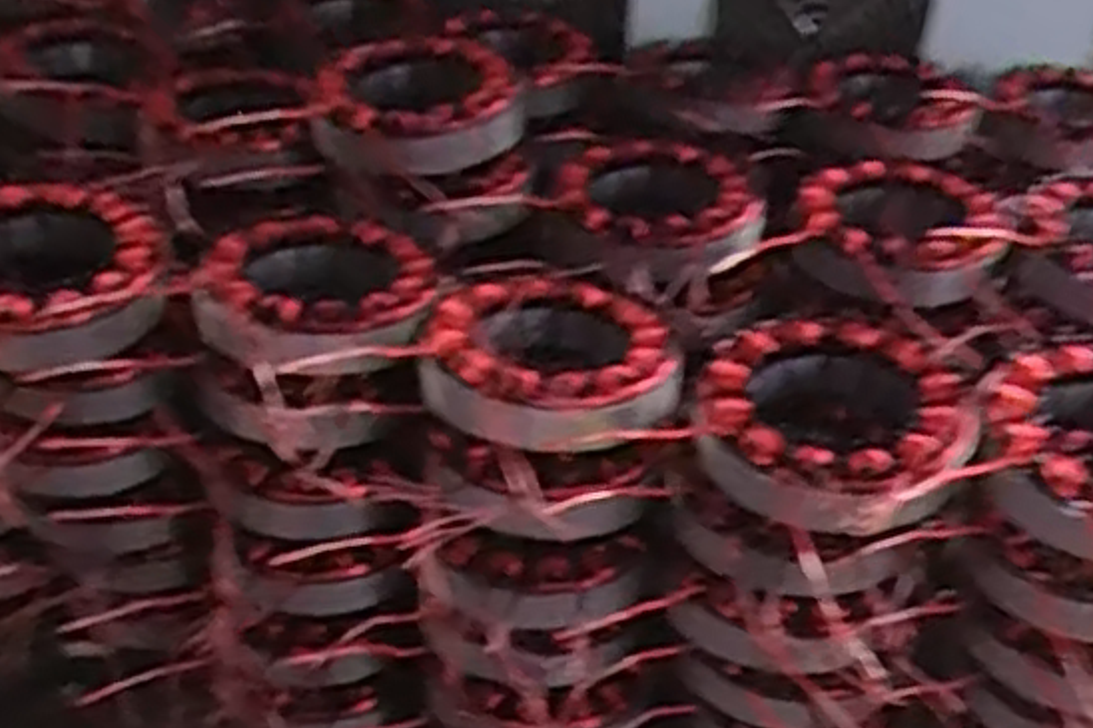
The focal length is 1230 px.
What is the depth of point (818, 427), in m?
0.39
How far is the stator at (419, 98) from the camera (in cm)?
51.5
